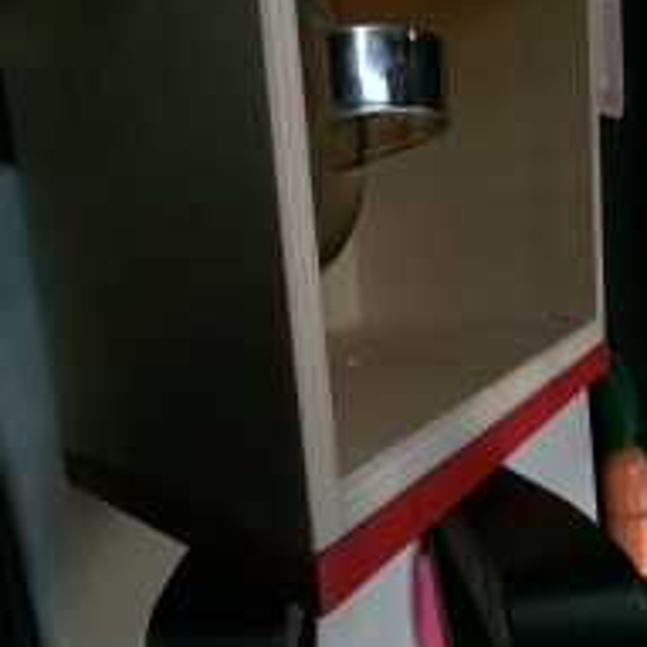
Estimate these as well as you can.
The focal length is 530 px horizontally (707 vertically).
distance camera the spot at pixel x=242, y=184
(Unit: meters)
Depth: 0.06 meters.
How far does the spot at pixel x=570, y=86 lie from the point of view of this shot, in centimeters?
Around 13 centimeters.
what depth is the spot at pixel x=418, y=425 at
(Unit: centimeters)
Depth: 8 centimeters.
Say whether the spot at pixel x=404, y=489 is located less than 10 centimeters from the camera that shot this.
Yes.
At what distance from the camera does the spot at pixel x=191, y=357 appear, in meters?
That's 0.08 meters.
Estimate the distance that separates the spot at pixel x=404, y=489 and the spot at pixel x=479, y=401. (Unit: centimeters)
They're about 2 centimeters apart.
